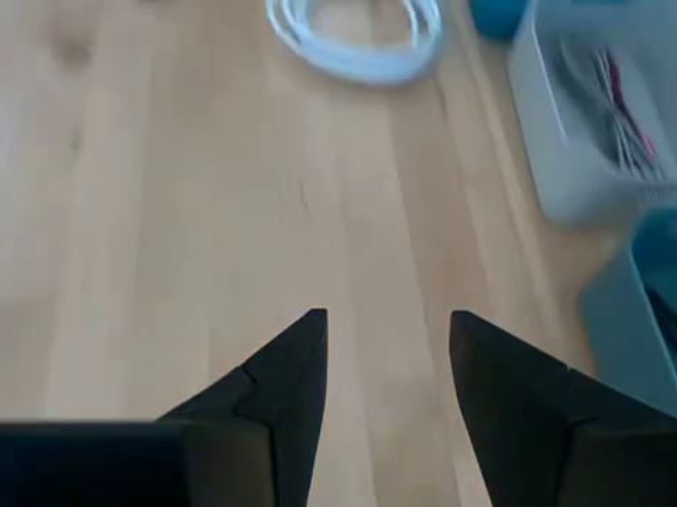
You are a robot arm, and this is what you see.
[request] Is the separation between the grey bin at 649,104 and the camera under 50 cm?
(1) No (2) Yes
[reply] (2) Yes
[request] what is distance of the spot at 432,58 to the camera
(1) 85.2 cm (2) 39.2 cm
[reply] (2) 39.2 cm
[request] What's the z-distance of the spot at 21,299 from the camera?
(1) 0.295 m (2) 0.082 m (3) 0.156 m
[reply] (1) 0.295 m
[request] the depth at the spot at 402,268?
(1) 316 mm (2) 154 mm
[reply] (1) 316 mm
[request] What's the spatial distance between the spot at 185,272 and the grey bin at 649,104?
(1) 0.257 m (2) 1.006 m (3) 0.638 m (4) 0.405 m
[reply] (4) 0.405 m
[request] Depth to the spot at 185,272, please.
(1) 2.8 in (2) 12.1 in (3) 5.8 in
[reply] (2) 12.1 in
